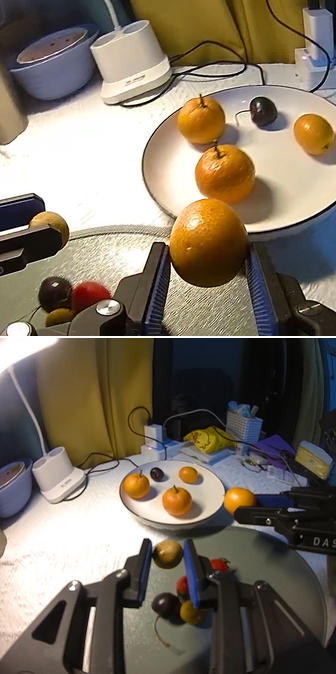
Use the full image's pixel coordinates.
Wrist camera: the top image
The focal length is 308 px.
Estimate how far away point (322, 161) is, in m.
0.241
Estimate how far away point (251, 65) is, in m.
0.405
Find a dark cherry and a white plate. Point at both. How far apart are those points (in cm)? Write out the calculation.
Dark cherry: pixel (262, 111), depth: about 27.8 cm
White plate: pixel (311, 192), depth: about 22.0 cm
Difference in the image plane: about 7.6 cm
Depth difference = 27.8 - 22.0 = 5.8 cm
Straight-line distance = sqrt(difference in the image plane^2 + depth difference^2) = sqrt(7.6^2 + 5.8^2) = 9.6 cm
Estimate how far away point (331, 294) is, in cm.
16.6
